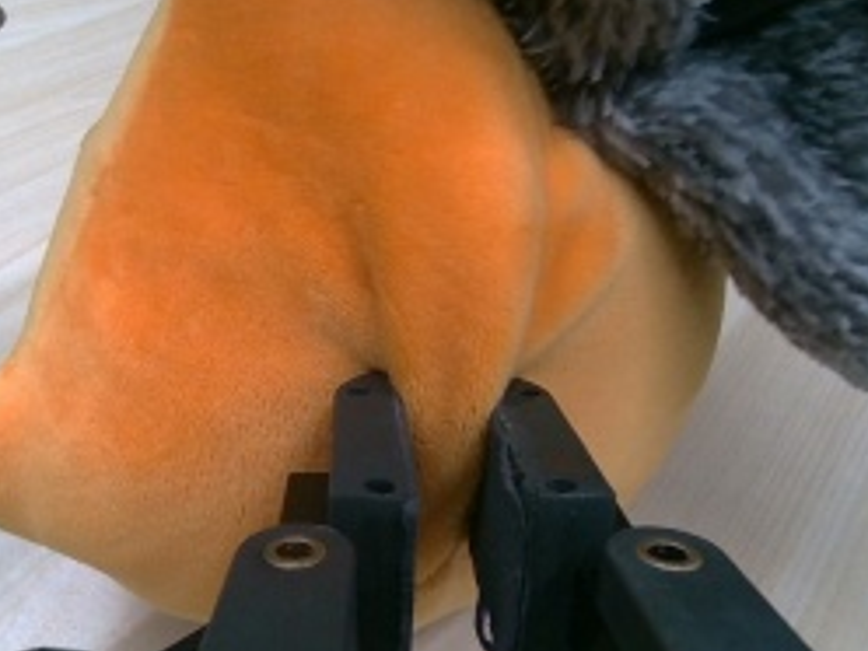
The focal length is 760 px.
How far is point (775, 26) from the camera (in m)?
0.11
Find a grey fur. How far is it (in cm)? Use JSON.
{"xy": [810, 131], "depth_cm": 11.2}
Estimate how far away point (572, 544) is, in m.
0.08
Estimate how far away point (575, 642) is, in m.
0.08
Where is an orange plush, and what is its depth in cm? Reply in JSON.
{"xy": [341, 215], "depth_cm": 9.7}
